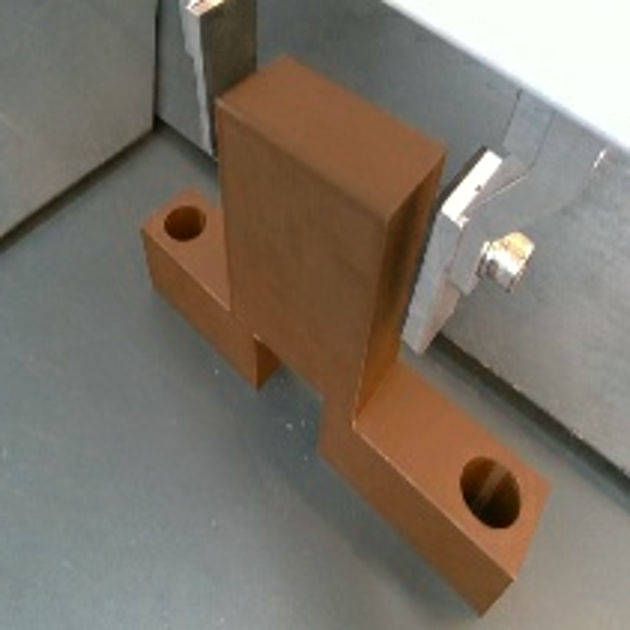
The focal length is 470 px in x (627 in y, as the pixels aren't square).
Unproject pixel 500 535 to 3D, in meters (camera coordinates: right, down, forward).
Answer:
(0.057, 0.051, 0.148)

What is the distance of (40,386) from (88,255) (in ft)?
0.21

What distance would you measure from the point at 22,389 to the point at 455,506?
18.0cm

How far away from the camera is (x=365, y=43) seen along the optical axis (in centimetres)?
23.5

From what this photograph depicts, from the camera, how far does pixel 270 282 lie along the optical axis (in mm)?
157

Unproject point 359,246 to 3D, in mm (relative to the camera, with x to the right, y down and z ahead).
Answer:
(12, -13, 123)

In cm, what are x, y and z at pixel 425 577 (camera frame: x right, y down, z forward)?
(4.0, 7.1, 17.1)

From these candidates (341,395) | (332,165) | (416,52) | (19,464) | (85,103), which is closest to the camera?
(332,165)

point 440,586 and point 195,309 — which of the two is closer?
point 440,586

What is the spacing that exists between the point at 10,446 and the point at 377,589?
0.496 feet

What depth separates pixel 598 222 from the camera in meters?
0.19

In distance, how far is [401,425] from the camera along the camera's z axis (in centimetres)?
16.6

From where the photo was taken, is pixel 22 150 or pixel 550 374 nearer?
pixel 550 374

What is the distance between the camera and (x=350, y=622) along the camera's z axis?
161 millimetres

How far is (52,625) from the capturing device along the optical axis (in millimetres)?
153

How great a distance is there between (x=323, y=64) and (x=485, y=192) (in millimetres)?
163

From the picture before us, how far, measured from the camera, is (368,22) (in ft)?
0.77

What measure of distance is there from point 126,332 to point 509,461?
0.17 m

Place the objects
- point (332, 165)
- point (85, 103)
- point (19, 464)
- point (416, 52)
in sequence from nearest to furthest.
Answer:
point (332, 165), point (19, 464), point (416, 52), point (85, 103)

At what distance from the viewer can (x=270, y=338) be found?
174 mm

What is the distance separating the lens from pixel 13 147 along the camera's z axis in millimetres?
237

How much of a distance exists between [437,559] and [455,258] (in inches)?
3.59

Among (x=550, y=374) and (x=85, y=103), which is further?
(x=85, y=103)
